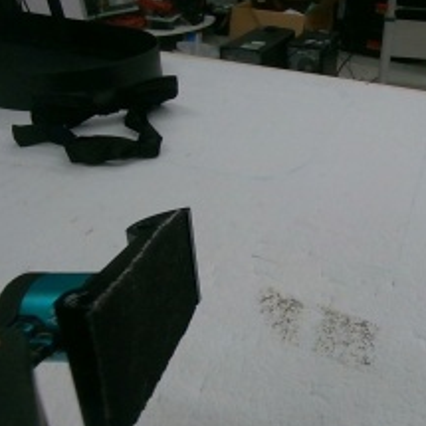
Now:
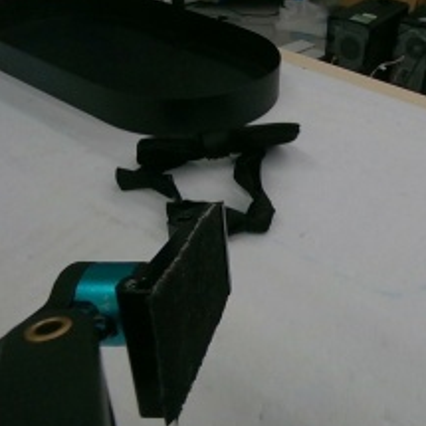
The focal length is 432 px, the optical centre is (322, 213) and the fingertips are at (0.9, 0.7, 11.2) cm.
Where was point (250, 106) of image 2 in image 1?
[134, 75]
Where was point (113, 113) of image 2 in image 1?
[3, 97]
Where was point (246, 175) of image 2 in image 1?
[135, 117]
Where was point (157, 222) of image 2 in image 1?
[59, 162]
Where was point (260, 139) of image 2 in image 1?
[144, 92]
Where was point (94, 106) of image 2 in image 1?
out of view
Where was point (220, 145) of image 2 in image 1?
[109, 101]
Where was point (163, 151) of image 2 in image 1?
[55, 105]
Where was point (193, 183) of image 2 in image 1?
[87, 134]
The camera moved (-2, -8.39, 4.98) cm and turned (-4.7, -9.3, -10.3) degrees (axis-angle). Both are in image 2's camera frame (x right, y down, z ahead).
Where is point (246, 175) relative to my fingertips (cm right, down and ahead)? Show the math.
In image 1: (135, 117)
Lens distortion: small
Corrected for the turn = (135, 117) rotated by (4.7, 9.3, 10.3) degrees = (232, 60)
Parallax in y = 60 - 175 = -115 px
Pixels from centre = 60 - 213 = -153 px
Depth = (focal length * move down - pixels from centre * move ahead) / parallax = (432 * (-8.39) - (-153) * 4.98) / (-115) = (-3624.48 - (-761.94)) / (-115) = -2862.54 / (-115) = 24.9 cm
Right of the camera = (x - centre x) * depth / focal length = (246 - 322) * 24.9 / 432 = -4.4 cm
Down from the camera = (y - centre y) * depth / focal length = (175 - 213) * 24.9 / 432 = -2.2 cm
Offset = (right, down, depth) - fingertips = (-4.4, -2.2, 24.9) - (0.9, 0.7, 11.2) = (-5.3, -2.9, 13.7) cm
Between the fingers? no
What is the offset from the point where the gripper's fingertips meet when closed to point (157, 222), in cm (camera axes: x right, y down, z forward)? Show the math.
In image 1: (59, 162)
Lens distortion: small
Corrected for the turn = (59, 162) rotated by (4.7, 9.3, 10.3) degrees = (159, 94)
Parallax in y = 94 - 222 = -128 px
Pixels from centre = 94 - 213 = -119 px
Depth = (focal length * move down - pixels from centre * move ahead) / parallax = (432 * (-8.39) - (-119) * 4.98) / (-128) = (-3624.48 - (-592.62)) / (-128) = -3031.86 / (-128) = 23.7 cm
Right of the camera = (x - centre x) * depth / focal length = (157 - 322) * 23.7 / 432 = -9.1 cm
Down from the camera = (y - centre y) * depth / focal length = (222 - 213) * 23.7 / 432 = 0.5 cm
Offset = (right, down, depth) - fingertips = (-9.1, 0.5, 23.7) - (0.9, 0.7, 11.2) = (-10.0, -0.2, 12.5) cm
Between the fingers? no
